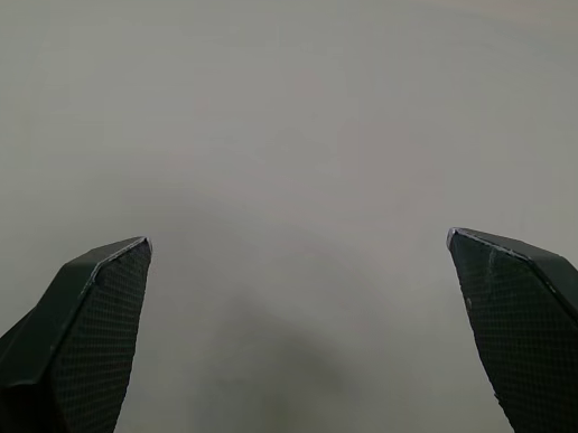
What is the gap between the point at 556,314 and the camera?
0.227 ft

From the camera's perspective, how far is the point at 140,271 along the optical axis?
9.5 cm

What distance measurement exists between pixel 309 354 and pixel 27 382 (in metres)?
0.086

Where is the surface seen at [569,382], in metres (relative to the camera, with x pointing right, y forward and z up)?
(0.041, 0.066, -0.024)

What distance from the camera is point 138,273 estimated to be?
9.3 centimetres

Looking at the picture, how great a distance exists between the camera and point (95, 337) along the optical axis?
2.68 inches

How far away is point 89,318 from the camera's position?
2.60 inches

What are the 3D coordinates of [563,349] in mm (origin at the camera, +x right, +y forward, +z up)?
(41, 67, -20)

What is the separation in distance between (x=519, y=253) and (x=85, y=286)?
7.3 centimetres

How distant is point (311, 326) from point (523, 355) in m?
0.068

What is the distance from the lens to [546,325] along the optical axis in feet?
0.233

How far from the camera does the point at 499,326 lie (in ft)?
0.276

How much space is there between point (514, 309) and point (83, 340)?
72 millimetres

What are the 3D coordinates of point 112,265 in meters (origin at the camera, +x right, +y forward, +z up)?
(-0.031, 0.076, -0.009)

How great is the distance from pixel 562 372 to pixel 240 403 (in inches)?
3.05

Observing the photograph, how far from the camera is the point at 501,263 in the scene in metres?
0.083

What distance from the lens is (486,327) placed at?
88 millimetres

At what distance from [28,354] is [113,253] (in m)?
0.027
